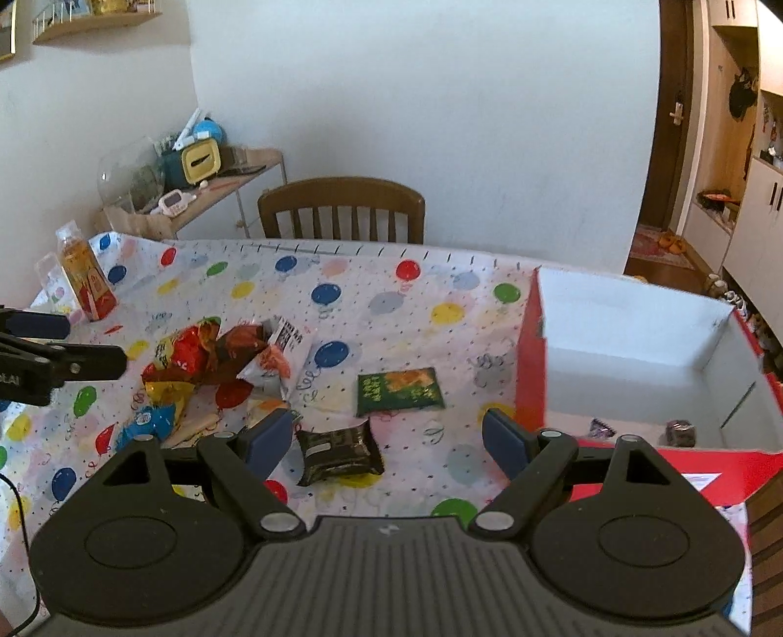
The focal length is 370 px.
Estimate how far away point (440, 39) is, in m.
0.837
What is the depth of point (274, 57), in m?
0.946
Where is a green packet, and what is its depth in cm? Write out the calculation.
Pixel: (399, 392)
Endpoints: (357, 396), (439, 387)
Size in pixels = √((439 − 357)² + (396 − 387)²) = 82 px
Real size ≈ 8.4 cm
Depth = focal length × real size / size in pixels = 370 × 8.4 / 82 = 37.9 cm
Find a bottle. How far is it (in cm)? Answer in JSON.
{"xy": [85, 274], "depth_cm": 46.9}
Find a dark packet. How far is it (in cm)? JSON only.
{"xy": [338, 450], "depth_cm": 29.8}
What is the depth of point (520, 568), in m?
0.044
